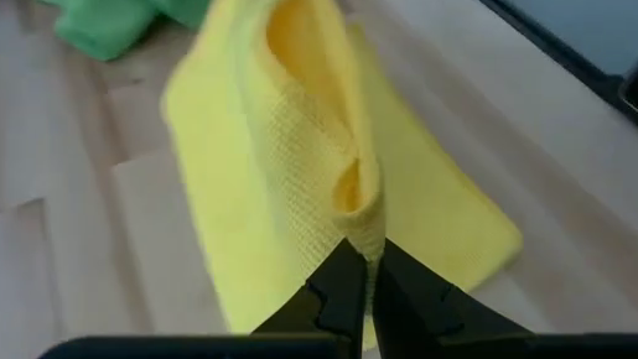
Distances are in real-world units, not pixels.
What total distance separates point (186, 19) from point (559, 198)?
1.004 ft

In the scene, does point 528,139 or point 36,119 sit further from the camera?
point 36,119

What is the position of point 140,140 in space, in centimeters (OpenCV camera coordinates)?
(-12.3, -2.7, 27.8)

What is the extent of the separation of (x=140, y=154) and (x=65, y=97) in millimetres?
92

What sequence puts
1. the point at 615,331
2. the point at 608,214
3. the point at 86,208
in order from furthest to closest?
the point at 86,208 > the point at 608,214 > the point at 615,331

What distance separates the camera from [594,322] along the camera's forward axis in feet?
0.637

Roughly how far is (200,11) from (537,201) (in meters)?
0.292

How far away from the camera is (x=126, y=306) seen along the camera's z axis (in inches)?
8.50

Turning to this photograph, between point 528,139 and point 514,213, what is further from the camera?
point 528,139

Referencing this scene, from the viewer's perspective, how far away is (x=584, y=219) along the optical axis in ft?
0.734

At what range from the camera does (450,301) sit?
67mm

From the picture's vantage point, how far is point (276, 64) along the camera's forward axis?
0.146 m

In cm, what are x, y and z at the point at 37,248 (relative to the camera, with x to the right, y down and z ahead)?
(-16.6, 4.1, 23.9)

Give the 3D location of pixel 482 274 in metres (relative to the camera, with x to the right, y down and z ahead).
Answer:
(0.086, 0.050, 0.208)

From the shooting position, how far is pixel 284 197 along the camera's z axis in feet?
0.453

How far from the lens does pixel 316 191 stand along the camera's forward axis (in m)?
0.131

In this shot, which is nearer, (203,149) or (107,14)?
(203,149)

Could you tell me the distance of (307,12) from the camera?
16.5cm

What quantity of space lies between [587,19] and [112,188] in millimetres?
375

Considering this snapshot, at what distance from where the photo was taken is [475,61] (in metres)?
0.298

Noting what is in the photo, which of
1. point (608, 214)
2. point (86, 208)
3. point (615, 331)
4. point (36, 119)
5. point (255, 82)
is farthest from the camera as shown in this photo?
point (36, 119)

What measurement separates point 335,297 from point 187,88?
22.9cm

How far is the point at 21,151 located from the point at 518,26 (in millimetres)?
380
